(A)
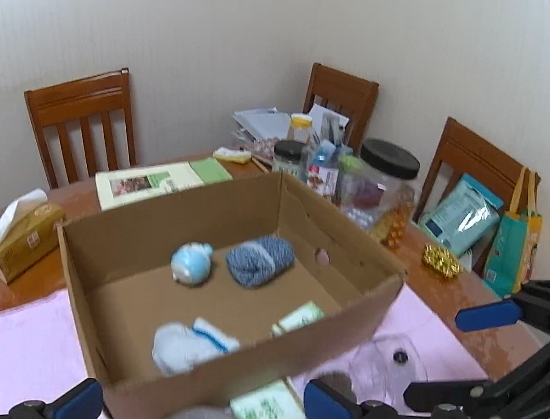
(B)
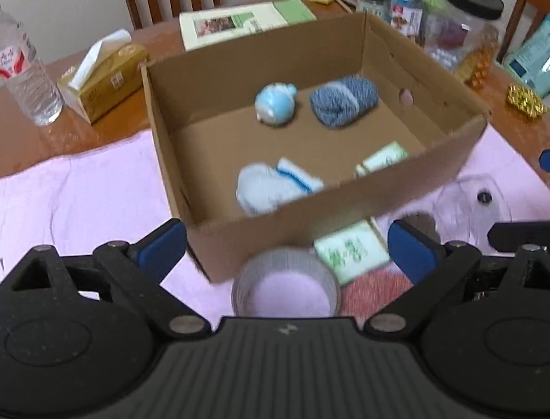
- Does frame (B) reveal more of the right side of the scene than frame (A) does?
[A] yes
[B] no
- [B] no
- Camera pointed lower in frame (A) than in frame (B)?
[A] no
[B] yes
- [A] no
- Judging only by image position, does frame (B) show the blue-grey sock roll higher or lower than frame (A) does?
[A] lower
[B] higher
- [B] higher
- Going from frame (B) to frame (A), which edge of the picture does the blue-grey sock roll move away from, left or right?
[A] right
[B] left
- [A] right
